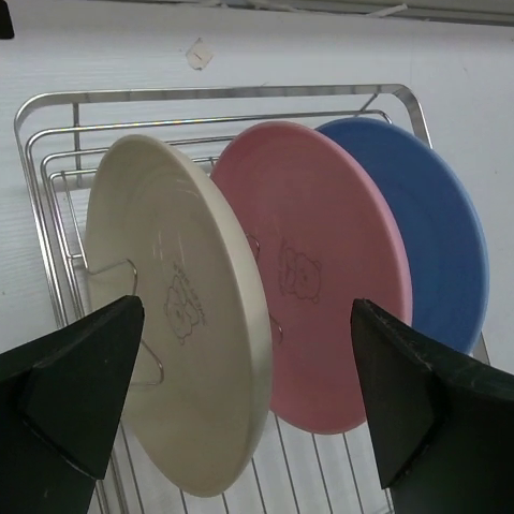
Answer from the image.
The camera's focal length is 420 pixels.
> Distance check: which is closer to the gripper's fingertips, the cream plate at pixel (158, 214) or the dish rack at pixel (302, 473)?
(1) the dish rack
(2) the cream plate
2
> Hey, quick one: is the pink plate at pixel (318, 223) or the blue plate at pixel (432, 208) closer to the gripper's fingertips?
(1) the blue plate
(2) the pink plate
2
